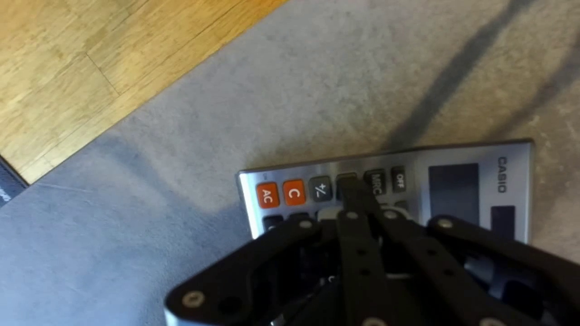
- measured depth of the tabletop at x=272, y=108: 17.4 cm
- measured depth of the calculator at x=422, y=188: 17.1 cm
- measured depth of the surface at x=25, y=70: 93.5 cm
- measured depth of the surface at x=4, y=255: 20.3 cm
- measured depth of the surface at x=503, y=308: 7.4 cm
- measured depth of the surface at x=224, y=72: 17.0 cm
- straight-line distance the tabletop at x=272, y=108 to the calculator at x=422, y=188: 8.8 cm
- range to the surface at x=42, y=109: 96.5 cm
